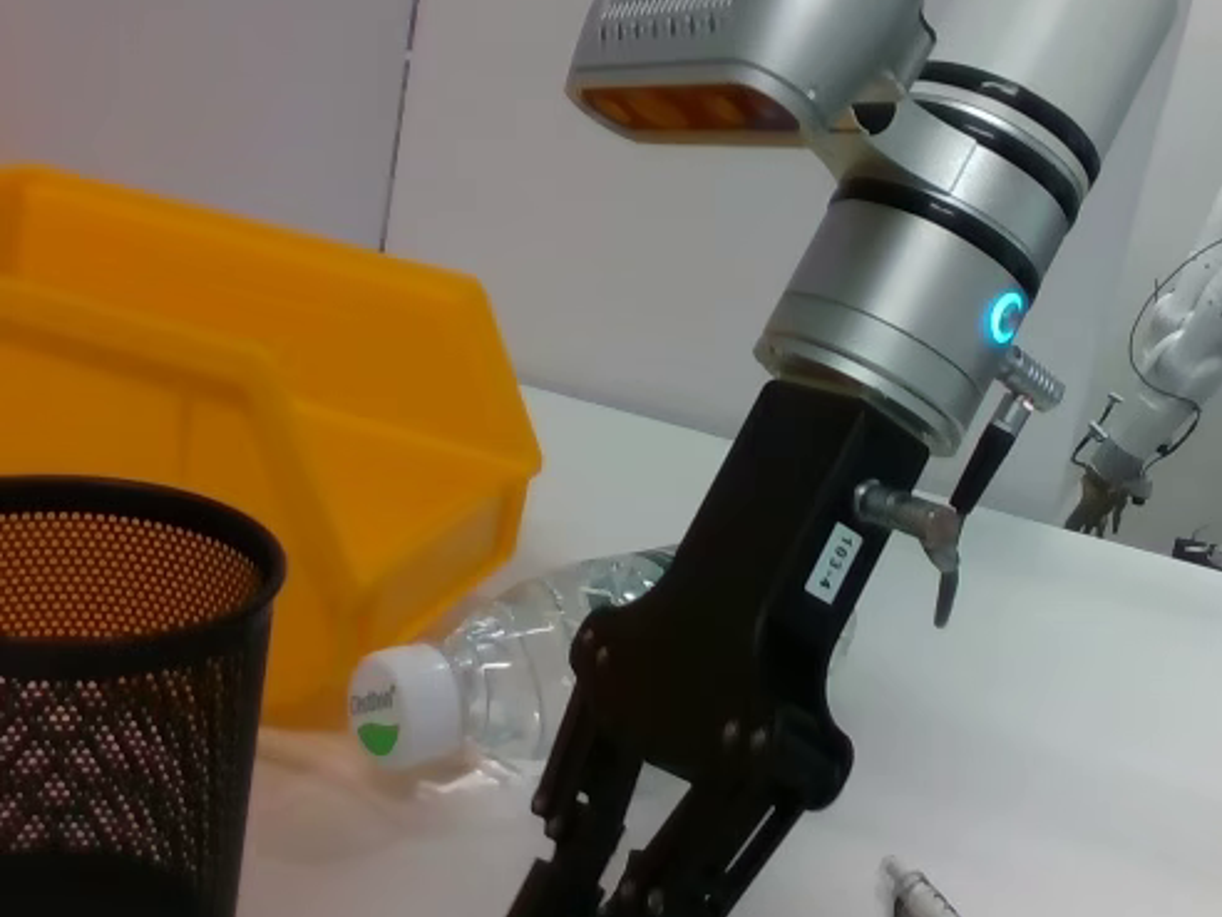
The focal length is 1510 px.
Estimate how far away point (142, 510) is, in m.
0.35
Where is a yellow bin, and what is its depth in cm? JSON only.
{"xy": [406, 403], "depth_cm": 54.3}
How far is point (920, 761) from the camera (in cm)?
51.9
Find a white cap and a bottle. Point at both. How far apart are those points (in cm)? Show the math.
White cap: at (406, 707), depth ≈ 40.8 cm
Bottle: at (488, 689), depth ≈ 42.6 cm
Difference across the image ≈ 1.8 cm
Depth difference = 42.6 − 40.8 = 1.8 cm
Total distance = √(difference across the image² + depth difference²) = √(1.8² + 1.8²) = 2.5 cm
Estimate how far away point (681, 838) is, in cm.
31.9
